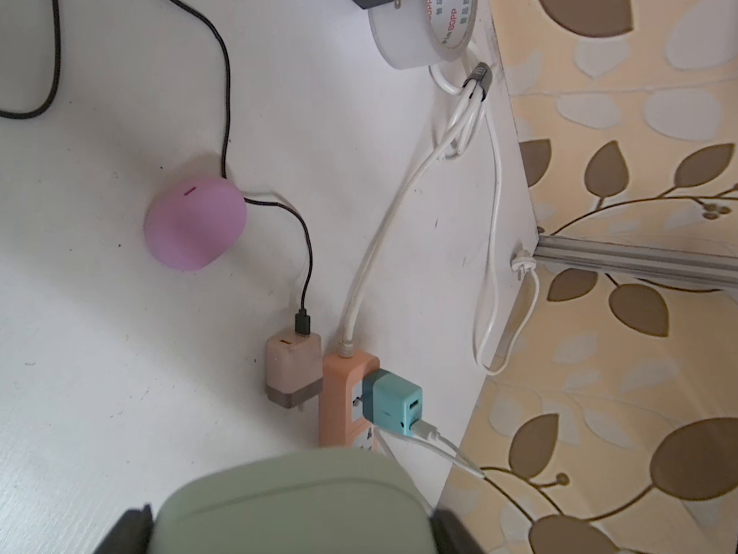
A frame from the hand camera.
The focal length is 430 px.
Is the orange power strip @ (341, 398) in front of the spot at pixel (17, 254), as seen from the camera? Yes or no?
no
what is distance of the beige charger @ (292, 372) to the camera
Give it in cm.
30.6 cm
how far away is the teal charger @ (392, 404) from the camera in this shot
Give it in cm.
35.7 cm
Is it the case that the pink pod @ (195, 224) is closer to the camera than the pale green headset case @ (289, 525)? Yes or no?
no
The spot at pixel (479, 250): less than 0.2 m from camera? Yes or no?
no
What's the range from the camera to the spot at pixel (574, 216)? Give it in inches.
31.6 in
